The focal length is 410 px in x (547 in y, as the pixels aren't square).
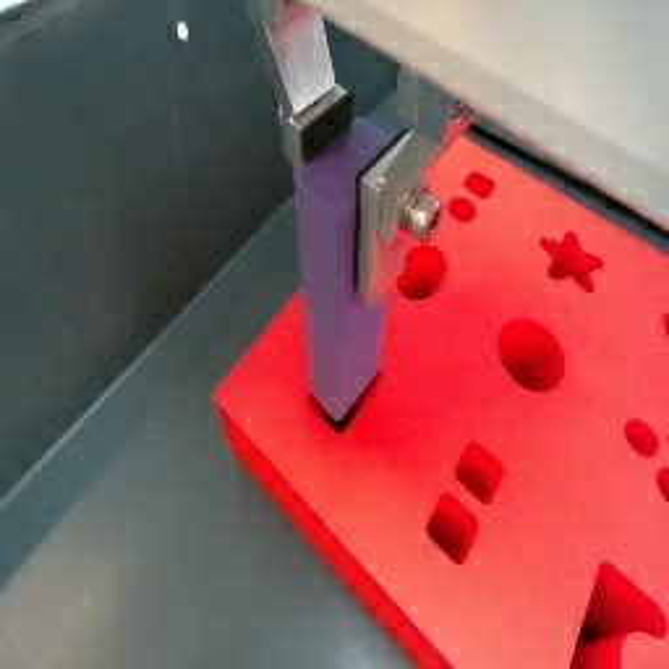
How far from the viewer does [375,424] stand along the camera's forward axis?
19.9 centimetres

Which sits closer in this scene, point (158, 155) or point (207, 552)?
point (207, 552)

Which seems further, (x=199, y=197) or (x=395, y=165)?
(x=199, y=197)

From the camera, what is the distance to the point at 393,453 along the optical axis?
0.19m

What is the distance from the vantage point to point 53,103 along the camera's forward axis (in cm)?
20.3

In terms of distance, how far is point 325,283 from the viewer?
0.467 ft

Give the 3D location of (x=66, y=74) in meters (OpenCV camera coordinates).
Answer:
(-0.132, -0.099, 0.204)

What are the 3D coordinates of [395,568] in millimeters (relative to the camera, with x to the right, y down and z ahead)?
(29, 74, 170)

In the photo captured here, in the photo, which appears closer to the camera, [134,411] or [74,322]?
[74,322]

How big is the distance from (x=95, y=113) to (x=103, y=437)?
141 mm

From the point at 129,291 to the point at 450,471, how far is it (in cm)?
20.7

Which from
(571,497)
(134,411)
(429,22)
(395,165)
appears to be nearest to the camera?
(429,22)

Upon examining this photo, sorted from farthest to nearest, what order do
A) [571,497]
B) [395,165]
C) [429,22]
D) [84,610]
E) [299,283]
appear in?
[299,283]
[84,610]
[571,497]
[395,165]
[429,22]

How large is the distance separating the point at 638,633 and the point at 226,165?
0.29 meters

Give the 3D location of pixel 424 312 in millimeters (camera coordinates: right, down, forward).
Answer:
(55, -9, 230)

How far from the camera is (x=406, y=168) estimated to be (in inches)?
4.27

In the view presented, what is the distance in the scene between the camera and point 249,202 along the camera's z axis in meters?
0.31

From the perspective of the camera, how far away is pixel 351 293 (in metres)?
0.14

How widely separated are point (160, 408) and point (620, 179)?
0.826ft

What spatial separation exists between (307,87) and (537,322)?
170mm

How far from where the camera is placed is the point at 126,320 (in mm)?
260

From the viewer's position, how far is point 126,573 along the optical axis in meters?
0.21

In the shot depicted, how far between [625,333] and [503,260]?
0.235 ft
